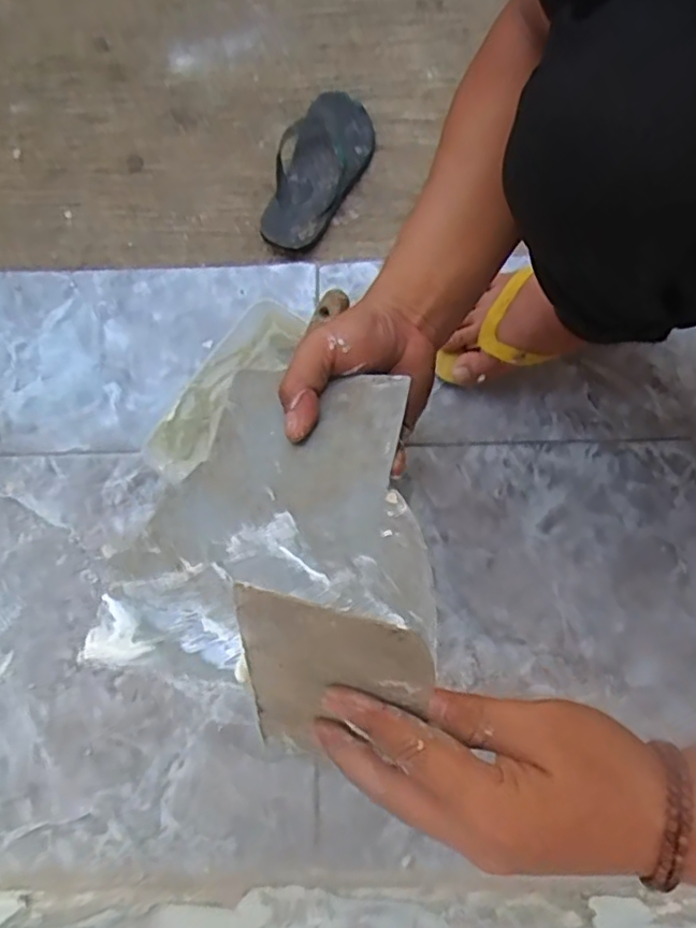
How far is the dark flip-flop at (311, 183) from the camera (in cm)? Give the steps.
Edge pixels: (359, 101), (266, 243)
Physical size ≈ 19.6 cm
Size in pixels = sqrt((359 - 266)^2 + (243 - 101)^2) = 170 px
Focal length ≈ 660 px
Depth = focal length * physical size / size in pixels = 660 * 19.6 / 170 = 76.1 cm
